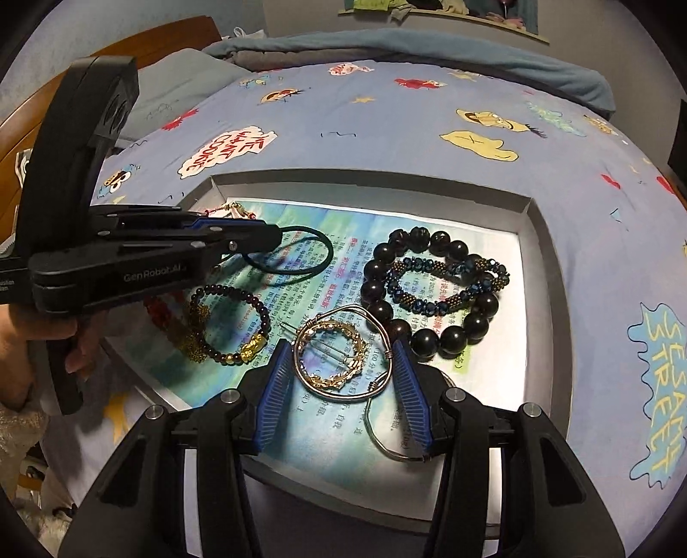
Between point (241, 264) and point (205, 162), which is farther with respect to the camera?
point (205, 162)

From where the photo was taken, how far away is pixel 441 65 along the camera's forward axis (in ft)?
2.191

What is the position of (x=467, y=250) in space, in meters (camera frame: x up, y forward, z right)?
(0.020, 0.154, 0.082)

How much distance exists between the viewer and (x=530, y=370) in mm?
105

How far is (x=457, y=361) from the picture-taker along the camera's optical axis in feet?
0.398

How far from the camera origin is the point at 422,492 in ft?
0.275

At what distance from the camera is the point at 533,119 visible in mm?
332

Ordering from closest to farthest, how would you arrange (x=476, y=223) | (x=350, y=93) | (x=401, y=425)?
1. (x=401, y=425)
2. (x=476, y=223)
3. (x=350, y=93)

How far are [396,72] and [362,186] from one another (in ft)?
2.297

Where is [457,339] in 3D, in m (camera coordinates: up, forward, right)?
(-0.028, 0.119, 0.058)

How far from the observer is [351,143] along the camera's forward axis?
0.291m

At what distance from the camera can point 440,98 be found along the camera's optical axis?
0.401 m

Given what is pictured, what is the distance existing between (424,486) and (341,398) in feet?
0.193

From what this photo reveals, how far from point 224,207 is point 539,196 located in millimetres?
309

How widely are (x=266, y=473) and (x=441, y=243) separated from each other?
15.9cm

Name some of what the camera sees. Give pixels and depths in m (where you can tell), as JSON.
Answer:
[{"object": "grey tray", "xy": [365, 178], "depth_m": 0.189}, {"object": "black bead bracelet", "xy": [430, 292]}, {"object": "blue bead bracelet", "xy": [447, 279]}, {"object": "silver wire bangle", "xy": [344, 356]}]

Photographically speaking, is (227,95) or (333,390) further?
(227,95)

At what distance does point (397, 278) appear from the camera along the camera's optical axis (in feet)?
0.512
